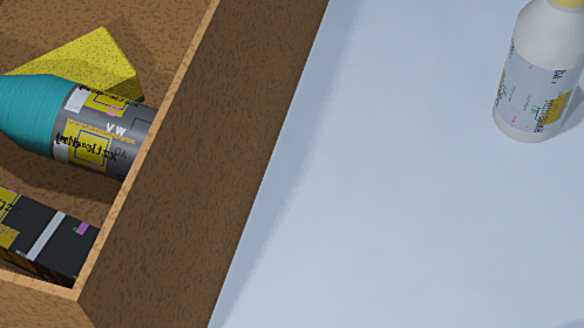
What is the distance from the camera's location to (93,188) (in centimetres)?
62.2

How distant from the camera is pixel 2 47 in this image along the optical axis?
0.70 m

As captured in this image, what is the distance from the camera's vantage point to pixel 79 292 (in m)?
0.34

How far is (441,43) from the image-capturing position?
0.69 meters

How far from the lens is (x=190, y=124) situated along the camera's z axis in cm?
42.7

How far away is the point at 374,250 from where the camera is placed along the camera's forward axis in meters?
0.59
